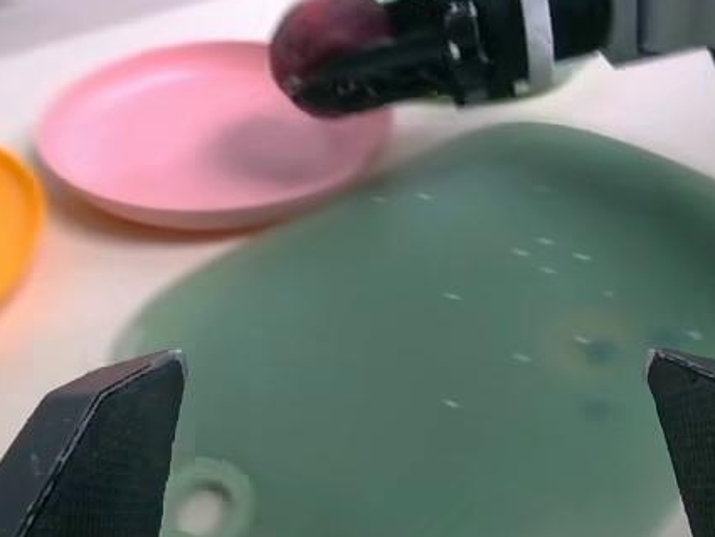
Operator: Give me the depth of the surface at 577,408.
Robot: 241 millimeters
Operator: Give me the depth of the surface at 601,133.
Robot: 392 millimeters
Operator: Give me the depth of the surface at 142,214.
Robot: 309 millimeters
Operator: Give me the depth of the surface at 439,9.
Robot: 283 millimeters
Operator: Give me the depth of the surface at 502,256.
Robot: 304 millimeters
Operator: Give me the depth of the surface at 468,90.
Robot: 293 millimeters
